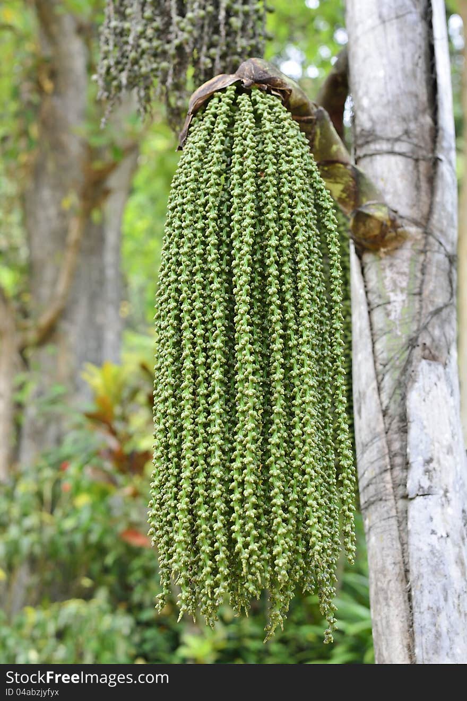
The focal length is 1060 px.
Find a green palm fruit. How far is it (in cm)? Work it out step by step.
Pixel: (250, 371)
Endpoints: (246, 94), (267, 632)
Apparent size = √((267 − 246)² + (632 − 94)²) = 538 px
Physical size ≈ 80.0 cm
Depth = focal length × physical size / apparent size = 1060 × 80.0 / 538 = 157.6 cm
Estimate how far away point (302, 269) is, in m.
1.582
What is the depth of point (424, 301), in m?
1.818
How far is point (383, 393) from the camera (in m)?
1.796
